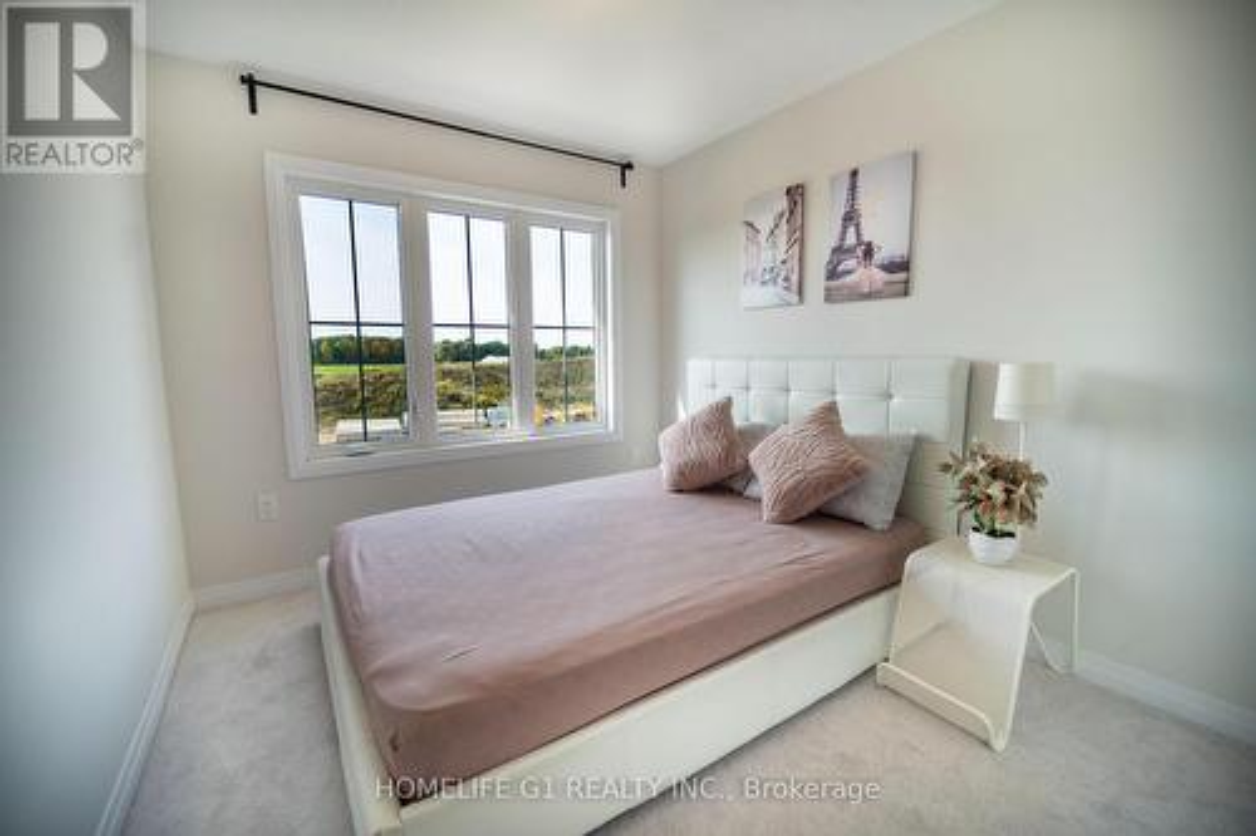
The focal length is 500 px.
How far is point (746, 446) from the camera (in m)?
2.650
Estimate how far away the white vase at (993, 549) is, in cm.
177.1
